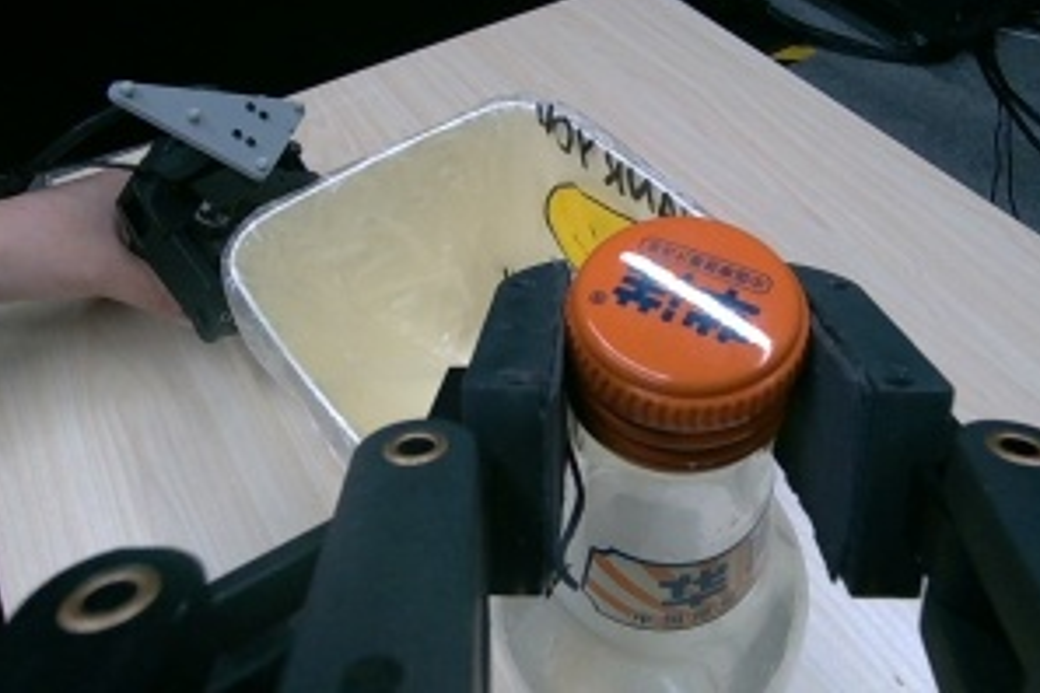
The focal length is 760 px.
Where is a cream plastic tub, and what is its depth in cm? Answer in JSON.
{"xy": [372, 260], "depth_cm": 35.0}
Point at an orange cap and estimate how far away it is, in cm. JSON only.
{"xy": [684, 302], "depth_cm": 8.7}
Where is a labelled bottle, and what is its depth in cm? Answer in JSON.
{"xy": [670, 614], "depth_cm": 10.4}
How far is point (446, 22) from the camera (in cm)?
148.5
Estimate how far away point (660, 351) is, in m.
0.082
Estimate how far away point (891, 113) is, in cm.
162.5
